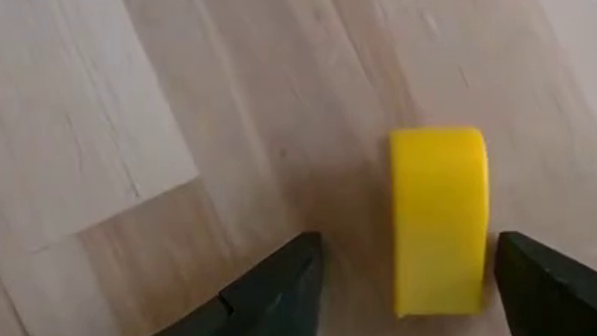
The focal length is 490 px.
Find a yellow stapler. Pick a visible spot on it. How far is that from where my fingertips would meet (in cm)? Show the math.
Where the fingertips would meet: pixel (418, 248), depth ≈ 10.9 cm
Yellow stapler: pixel (440, 221), depth ≈ 9.0 cm
Ahead = object depth − fingertip depth = 9.0 − 10.9 = -1.9 cm
Right of the fingertips ≈ 0.2 cm
Down from the fingertips ≈ -0.8 cm
Straight-line distance = √(ahead² + right² + down²) = √((-1.9)² + 0.2² + (-0.8)²) = 2.1 cm
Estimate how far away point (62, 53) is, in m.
0.111
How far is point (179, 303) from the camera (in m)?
0.109
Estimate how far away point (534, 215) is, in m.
0.110
